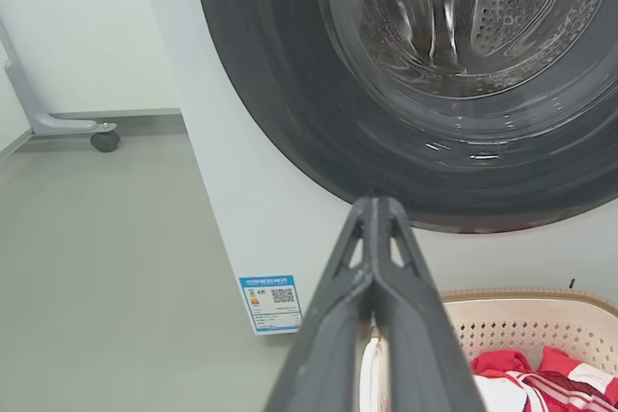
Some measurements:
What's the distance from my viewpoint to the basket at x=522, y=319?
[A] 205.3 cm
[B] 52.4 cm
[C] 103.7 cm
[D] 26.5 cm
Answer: [B] 52.4 cm
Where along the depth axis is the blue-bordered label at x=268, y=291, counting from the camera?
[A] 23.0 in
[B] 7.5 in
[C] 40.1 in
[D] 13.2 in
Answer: [A] 23.0 in
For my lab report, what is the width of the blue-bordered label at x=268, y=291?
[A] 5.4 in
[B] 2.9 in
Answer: [B] 2.9 in
